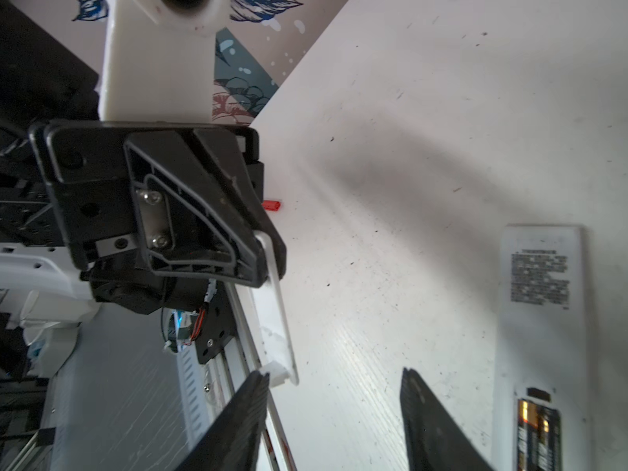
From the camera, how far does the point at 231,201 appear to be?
113 mm

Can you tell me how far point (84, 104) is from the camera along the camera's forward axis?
16.4 cm

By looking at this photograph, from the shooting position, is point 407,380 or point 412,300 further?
point 412,300

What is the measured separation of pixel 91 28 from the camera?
1.453ft

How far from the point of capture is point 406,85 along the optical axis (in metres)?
0.334

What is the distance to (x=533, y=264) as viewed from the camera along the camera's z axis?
0.180m

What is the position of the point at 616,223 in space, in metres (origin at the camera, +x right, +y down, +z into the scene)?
(0.216, -0.008, 0.172)

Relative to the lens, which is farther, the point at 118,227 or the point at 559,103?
the point at 559,103

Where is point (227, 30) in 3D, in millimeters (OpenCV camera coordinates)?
(-162, -366, 511)

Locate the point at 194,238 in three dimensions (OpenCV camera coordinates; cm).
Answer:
(-6.0, 0.1, 13.9)

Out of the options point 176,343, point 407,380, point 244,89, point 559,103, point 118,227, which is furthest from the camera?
point 244,89

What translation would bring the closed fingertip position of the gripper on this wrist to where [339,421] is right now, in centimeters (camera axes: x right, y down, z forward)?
(1.8, 11.1, 15.0)

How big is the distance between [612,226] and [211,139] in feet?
0.880

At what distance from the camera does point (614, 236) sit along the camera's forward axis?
17.1 cm

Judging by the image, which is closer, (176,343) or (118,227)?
(118,227)

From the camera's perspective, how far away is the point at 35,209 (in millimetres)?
206

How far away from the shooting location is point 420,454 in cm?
7.5

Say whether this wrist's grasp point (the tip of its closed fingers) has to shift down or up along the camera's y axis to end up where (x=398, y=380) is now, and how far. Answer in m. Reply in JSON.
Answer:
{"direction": "down", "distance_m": 0.068}

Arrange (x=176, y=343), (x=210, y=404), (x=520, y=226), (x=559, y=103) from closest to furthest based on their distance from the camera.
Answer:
(x=520, y=226) → (x=559, y=103) → (x=210, y=404) → (x=176, y=343)

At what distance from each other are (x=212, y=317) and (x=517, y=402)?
357 mm

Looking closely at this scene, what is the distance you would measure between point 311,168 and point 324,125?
71 mm

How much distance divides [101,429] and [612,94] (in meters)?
0.777

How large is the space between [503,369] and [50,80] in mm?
316

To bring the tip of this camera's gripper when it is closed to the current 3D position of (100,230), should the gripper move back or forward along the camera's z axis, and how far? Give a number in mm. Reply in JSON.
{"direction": "forward", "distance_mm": 40}

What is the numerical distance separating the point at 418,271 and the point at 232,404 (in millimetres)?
209

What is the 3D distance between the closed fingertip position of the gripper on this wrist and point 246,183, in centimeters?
8.2

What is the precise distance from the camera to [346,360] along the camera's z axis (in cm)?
26.0
